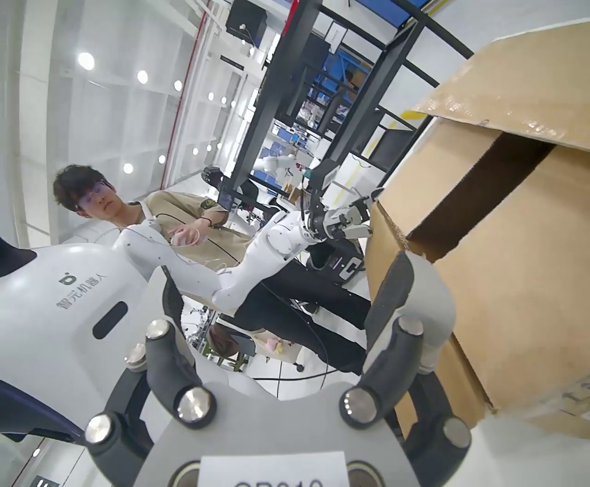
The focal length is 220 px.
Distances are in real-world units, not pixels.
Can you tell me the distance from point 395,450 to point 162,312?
0.09 metres

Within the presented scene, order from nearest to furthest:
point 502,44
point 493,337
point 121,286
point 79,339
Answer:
1. point 493,337
2. point 502,44
3. point 79,339
4. point 121,286

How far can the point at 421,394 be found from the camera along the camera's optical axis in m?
0.07

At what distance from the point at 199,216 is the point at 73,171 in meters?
0.51

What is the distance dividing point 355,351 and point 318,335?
0.19 meters

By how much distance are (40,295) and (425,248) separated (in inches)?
19.68

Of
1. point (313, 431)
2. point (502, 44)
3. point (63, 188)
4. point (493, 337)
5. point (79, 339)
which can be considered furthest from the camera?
point (63, 188)

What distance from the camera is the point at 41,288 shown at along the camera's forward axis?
28.5cm

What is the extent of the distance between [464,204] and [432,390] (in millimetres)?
222

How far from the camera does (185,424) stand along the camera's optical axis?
2.07 inches

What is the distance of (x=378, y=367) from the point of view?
0.07m

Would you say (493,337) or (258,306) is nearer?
(493,337)

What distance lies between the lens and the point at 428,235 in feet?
0.83

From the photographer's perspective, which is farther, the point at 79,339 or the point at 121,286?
the point at 121,286

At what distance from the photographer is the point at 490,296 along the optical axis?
142mm

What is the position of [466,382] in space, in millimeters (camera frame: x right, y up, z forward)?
(111, -87, 131)

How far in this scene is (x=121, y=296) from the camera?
1.156 ft

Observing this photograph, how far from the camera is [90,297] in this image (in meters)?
0.31

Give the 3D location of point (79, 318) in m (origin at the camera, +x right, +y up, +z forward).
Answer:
(-0.276, -0.103, 0.283)

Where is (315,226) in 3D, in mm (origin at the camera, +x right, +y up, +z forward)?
(56, 28, 472)

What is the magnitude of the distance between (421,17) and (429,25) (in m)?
0.03

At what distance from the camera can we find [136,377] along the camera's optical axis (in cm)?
7.6

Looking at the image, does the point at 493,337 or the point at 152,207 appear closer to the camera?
the point at 493,337
